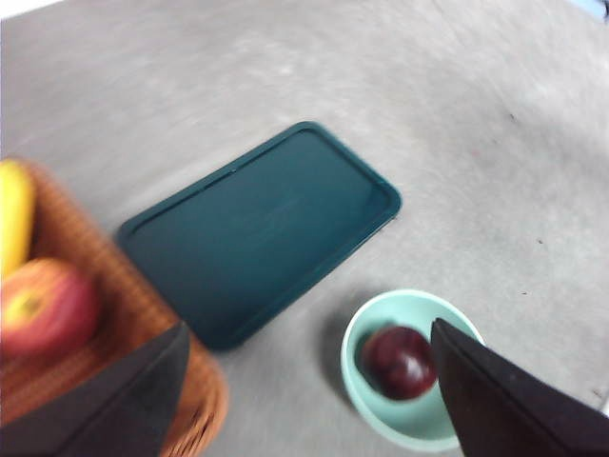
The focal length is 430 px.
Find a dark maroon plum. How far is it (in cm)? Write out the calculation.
Location: (396, 362)
Endpoints: (374, 387), (424, 338)
Size in the image = sqrt((424 - 374)^2 + (387 - 338)^2) = 70 px
True size ≈ 5.7 cm
Depth = focal length * true size / size in the image = 430 * 5.7 / 70 = 35.0 cm
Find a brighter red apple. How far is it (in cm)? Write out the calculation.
Location: (49, 300)
Endpoints: (49, 258), (49, 354)
Size in the image = 354 - 258 = 96 px
True size ≈ 6.8 cm
Depth = focal length * true size / size in the image = 430 * 6.8 / 96 = 30.5 cm
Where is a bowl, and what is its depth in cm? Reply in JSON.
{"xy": [417, 424], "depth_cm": 34.9}
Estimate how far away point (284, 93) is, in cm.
55.0
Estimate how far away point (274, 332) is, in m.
0.386
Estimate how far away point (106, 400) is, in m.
0.083
